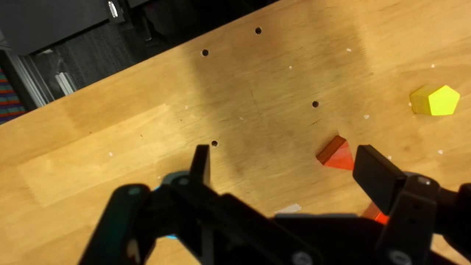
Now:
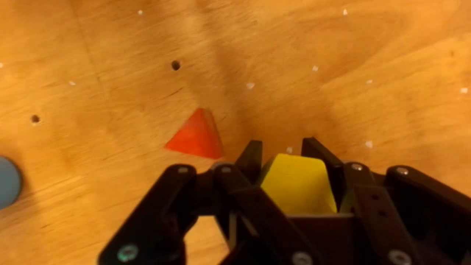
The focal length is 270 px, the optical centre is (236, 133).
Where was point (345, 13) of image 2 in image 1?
[432, 66]
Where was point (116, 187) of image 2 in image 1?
[273, 185]
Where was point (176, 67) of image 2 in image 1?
[315, 105]
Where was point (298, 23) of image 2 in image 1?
[401, 74]
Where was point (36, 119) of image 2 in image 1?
[215, 143]
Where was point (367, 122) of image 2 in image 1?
[440, 137]
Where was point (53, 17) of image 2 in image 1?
[224, 71]
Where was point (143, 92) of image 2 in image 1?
[292, 123]
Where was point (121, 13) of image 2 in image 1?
[276, 67]
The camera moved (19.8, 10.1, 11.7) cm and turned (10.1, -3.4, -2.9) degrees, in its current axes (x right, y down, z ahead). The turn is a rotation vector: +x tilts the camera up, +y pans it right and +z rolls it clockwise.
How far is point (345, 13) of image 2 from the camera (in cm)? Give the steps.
In image 1: (432, 66)
Lens distortion: small
Without the rotation = (432, 66) rotated by (-10.1, 3.4, 2.9) degrees = (454, 123)
Parallax in y = 123 - 13 = 110 px
Pixels from centre = 123 - 133 = -10 px
Depth = (focal length · move down - pixels from centre · move ahead) / parallax = (270 · 10.1 - (-10) · 11.7) / 110 = (2727 - (-117)) / 110 = 2844 / 110 = 25.9 cm
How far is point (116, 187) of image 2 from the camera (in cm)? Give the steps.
In image 1: (273, 185)
Lens distortion: small
Without the rotation = (273, 185) rotated by (-10.1, 3.4, 2.9) degrees = (288, 240)
Parallax in x = 288 - 116 = 172 px
Pixels from centre = 288 - 236 = 52 px
Depth = (focal length · move right - pixels from centre · move ahead) / parallax = (270 · 19.8 - 52 · 11.7) / 172 = (5346 - 608.4) / 172 = 4737.6 / 172 = 27.5 cm
